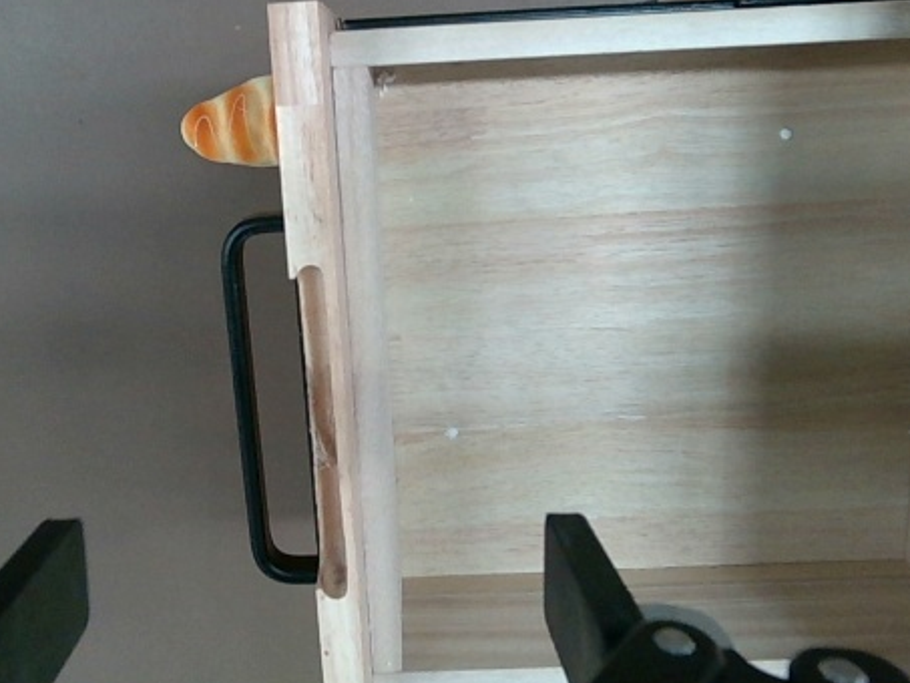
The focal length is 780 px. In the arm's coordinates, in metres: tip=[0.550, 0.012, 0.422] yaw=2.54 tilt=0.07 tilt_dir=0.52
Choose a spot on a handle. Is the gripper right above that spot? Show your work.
Handle: pixel (248, 392)
Where the gripper would land: (340, 321)
Gap right in the image ≈ -0.043 m
Gap up in the image ≈ -0.048 m
Image right, in the arm's axes = (cos(yaw), sin(yaw)) = (cos(2.54), sin(2.54)) = (-0.824, 0.566)
Image up, in the arm's axes = (-sin(yaw), cos(yaw)) = (-0.566, -0.824)
Move = gap right × image right + gap up × image up = -0.043 × (-0.824, 0.566) + (-0.048) × (-0.566, -0.824) = (0.063, 0.015) m
Goal = tip + move = (0.550, 0.012) + (0.063, 0.015) = (0.613, 0.027) m
Distance to move = √(0.063² + 0.015²) = 0.065 m
Lined up (within 0.02 m)? 0.065 ≥ 0.02, so no
